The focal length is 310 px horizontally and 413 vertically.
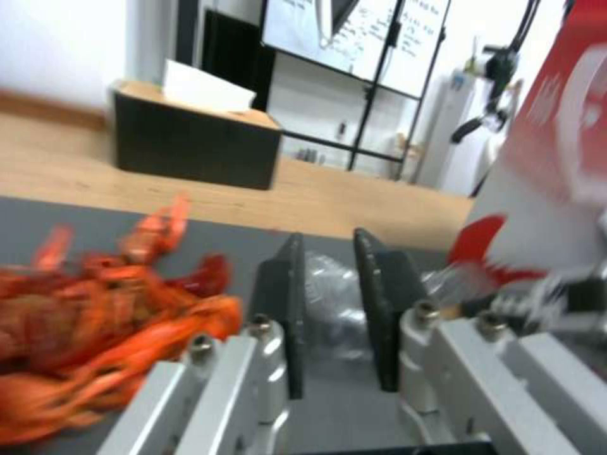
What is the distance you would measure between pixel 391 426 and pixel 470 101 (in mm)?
2867

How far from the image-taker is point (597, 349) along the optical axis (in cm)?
22.5

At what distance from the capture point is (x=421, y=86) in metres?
2.630

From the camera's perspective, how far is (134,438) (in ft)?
0.211

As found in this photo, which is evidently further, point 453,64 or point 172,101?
point 453,64

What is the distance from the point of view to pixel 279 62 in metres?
2.464

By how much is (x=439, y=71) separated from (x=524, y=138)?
2706mm

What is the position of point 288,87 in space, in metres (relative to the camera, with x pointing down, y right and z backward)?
(-0.874, -0.127, -2.557)

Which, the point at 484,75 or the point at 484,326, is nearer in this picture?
the point at 484,326

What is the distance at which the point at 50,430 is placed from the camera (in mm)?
160

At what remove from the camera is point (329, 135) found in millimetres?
2786

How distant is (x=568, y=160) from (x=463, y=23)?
2.816 meters

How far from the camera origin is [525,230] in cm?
35.7

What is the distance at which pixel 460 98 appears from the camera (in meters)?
2.662

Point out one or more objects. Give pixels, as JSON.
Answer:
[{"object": "container", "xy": [332, 296]}]

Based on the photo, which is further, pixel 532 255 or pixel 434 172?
pixel 434 172

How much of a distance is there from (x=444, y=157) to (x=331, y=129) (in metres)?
1.059

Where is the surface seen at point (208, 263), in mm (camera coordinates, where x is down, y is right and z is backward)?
(25, -87, -281)
